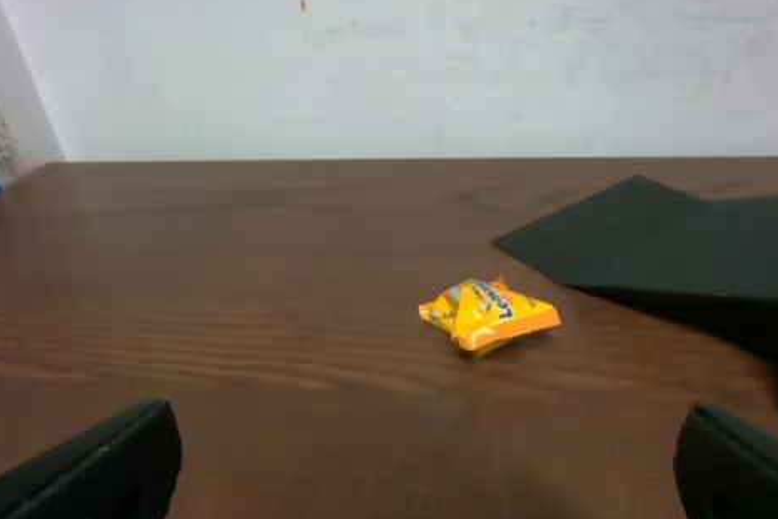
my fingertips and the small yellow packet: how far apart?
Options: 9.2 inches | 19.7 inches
9.2 inches
